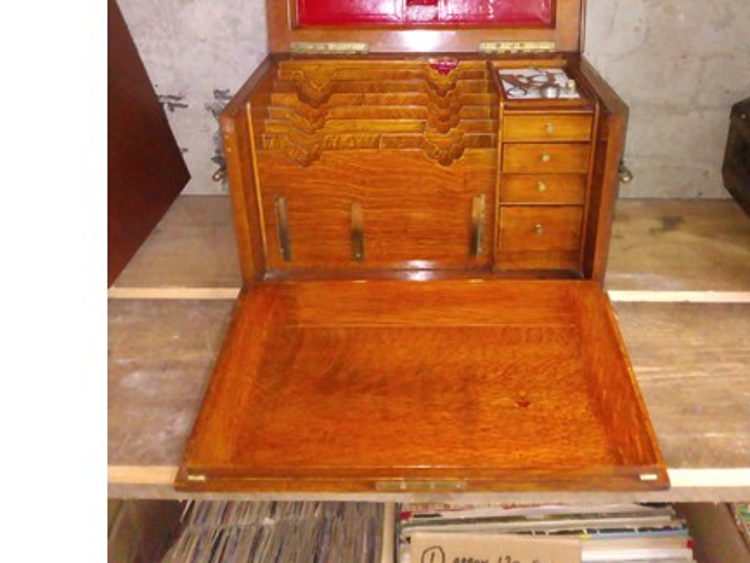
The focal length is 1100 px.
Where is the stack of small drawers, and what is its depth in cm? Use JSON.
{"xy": [543, 187], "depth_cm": 106.0}
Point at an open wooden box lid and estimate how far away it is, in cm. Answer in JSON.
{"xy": [423, 390], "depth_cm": 92.9}
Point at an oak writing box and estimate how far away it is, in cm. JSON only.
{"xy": [421, 198], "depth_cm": 105.1}
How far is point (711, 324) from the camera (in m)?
1.034
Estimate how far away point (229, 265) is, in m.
1.139
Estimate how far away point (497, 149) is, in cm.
104.4
